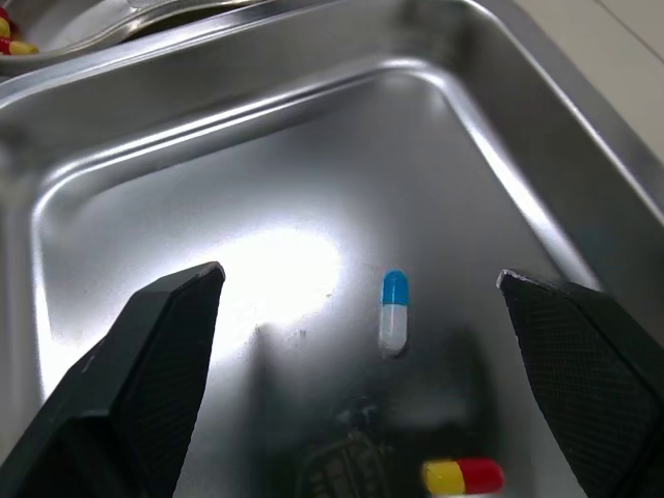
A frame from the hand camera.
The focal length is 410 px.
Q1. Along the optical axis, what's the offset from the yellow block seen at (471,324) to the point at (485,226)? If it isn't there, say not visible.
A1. not visible

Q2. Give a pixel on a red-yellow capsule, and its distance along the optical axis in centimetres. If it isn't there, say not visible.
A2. (463,475), 9.9 cm

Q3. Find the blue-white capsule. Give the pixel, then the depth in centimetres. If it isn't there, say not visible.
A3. (393,310), 11.9 cm

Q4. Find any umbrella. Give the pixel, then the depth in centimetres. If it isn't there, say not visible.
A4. not visible

